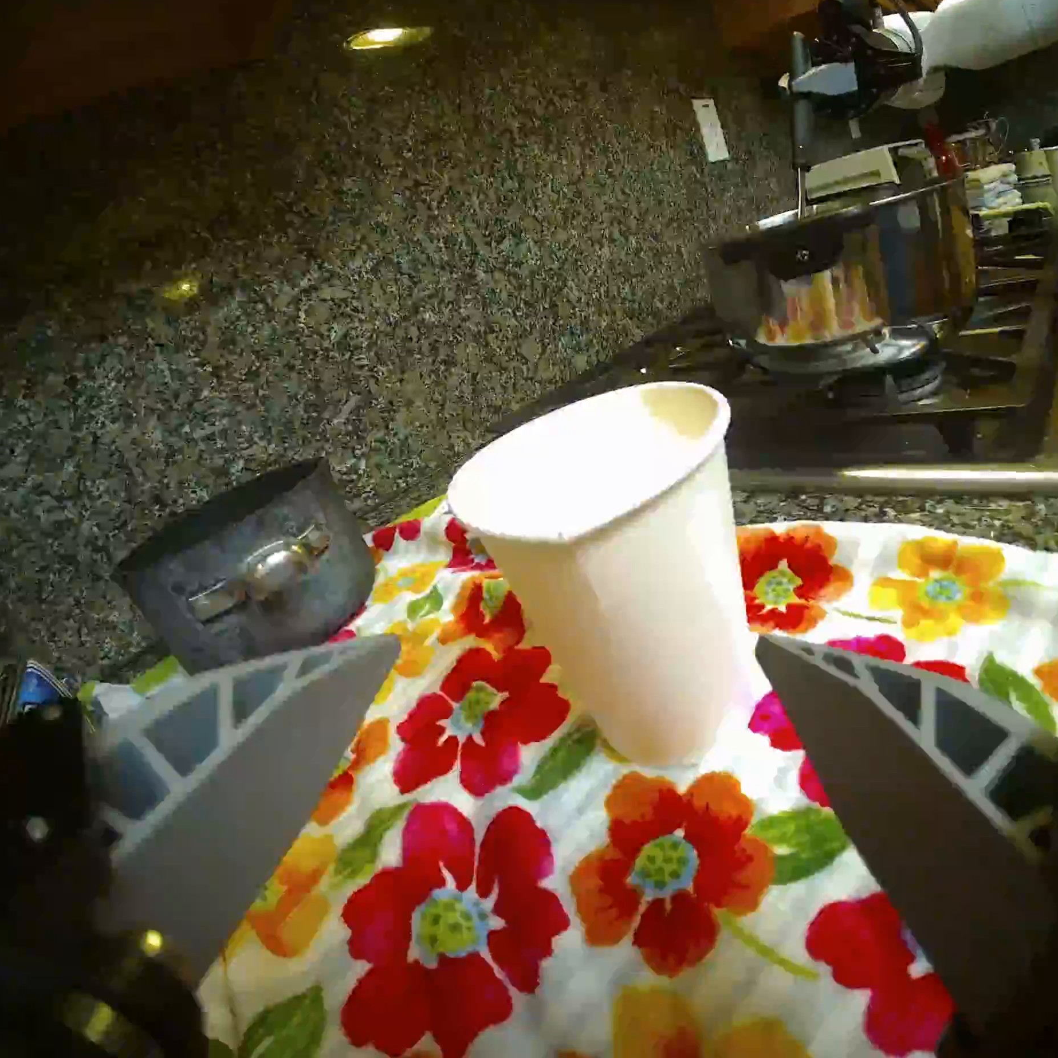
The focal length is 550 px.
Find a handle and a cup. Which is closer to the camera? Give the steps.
Handle: pixel (288, 558), depth ≈ 30.9 cm
Cup: pixel (609, 602), depth ≈ 13.8 cm
Depths: 13.8 < 30.9
Closer: cup
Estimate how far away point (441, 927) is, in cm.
14.9
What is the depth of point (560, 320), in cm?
73.3
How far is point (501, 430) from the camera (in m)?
0.679
